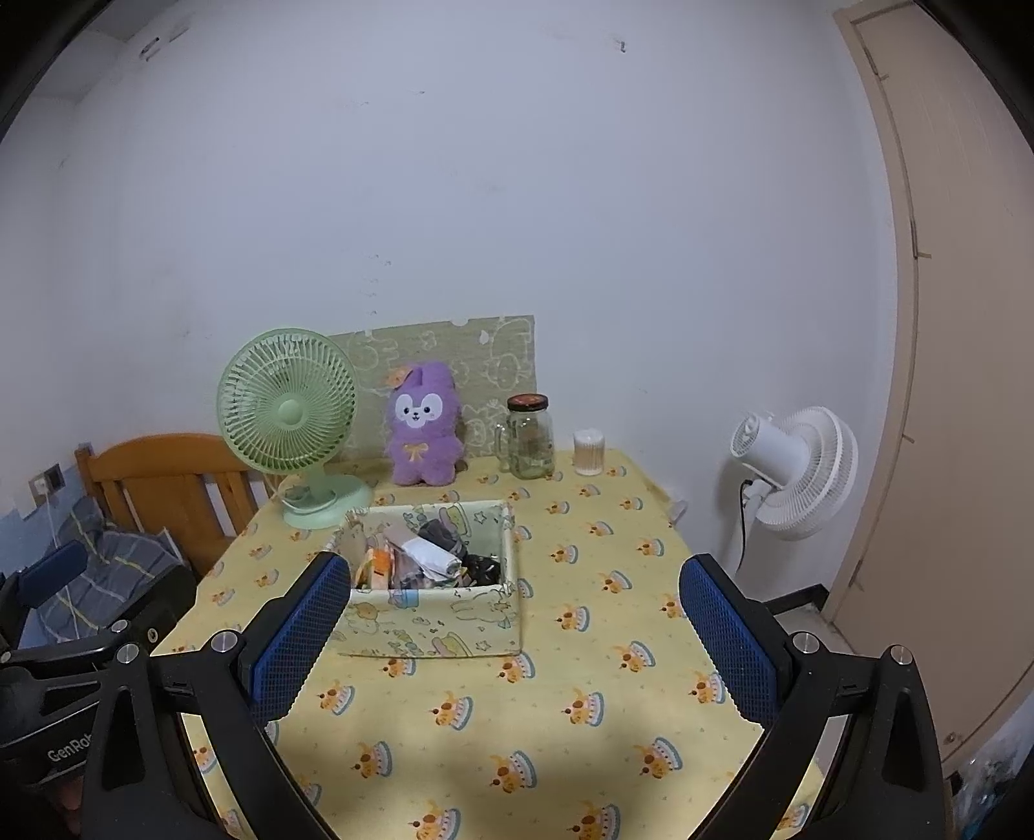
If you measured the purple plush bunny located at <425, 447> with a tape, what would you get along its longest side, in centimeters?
The object referred to as the purple plush bunny located at <425, 447> is roughly 21.8cm long.
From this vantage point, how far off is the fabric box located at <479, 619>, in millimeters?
The z-distance from the camera to the fabric box located at <479, 619> is 330mm.
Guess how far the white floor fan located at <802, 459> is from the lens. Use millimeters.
From the viewpoint of this photo, the white floor fan located at <802, 459> is 640mm away.
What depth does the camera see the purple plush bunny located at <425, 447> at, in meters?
In this image, the depth of the purple plush bunny located at <425, 447> is roughly 0.691m.
